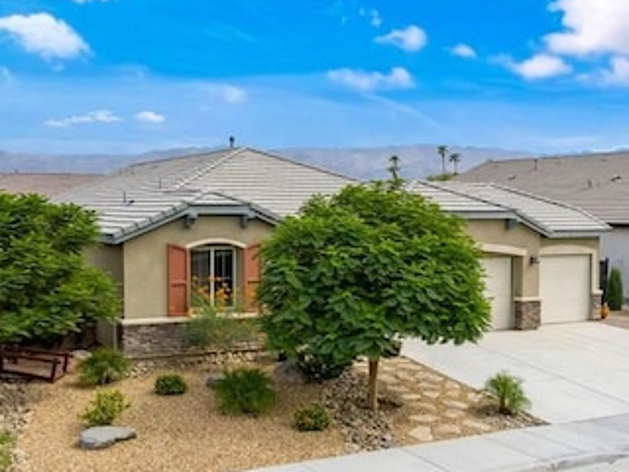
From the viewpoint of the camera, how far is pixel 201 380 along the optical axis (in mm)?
15937

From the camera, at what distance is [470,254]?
13.5 m

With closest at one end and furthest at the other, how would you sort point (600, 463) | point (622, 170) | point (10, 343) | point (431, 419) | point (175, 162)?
1. point (600, 463)
2. point (431, 419)
3. point (10, 343)
4. point (175, 162)
5. point (622, 170)

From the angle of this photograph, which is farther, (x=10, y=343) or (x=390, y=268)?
(x=10, y=343)

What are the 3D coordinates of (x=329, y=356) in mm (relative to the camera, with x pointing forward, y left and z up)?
(13981, -240, -1963)

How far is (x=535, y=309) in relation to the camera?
74.4 ft

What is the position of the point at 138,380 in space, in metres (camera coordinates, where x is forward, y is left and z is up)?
(16.12, 3.26, -2.69)

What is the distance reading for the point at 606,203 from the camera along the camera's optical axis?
1239 inches

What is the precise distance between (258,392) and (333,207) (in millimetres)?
3211

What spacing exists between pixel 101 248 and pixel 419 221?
8.30 m

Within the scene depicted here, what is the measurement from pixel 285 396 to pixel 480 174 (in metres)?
33.4

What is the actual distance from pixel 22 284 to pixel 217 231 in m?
5.13

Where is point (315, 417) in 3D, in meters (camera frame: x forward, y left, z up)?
(12.87, -0.02, -2.72)

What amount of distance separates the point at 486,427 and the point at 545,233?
1054 centimetres

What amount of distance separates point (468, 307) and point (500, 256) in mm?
9964

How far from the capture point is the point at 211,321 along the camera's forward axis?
16916 millimetres

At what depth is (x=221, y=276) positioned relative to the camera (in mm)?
18662

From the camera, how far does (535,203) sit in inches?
1028

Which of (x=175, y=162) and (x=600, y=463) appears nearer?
(x=600, y=463)

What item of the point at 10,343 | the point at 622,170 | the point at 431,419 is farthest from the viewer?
the point at 622,170

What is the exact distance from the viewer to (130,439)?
1223 cm

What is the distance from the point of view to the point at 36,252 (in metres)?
14.4

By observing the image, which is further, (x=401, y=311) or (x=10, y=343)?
(x=10, y=343)
